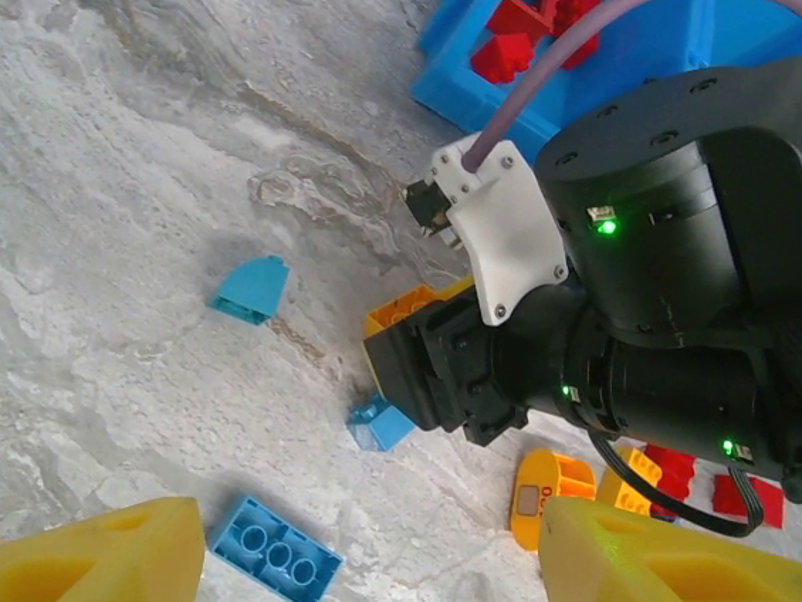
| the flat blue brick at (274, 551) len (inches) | 2.6 |
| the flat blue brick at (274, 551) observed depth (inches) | 11.1 |
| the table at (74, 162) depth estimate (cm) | 29.1 |
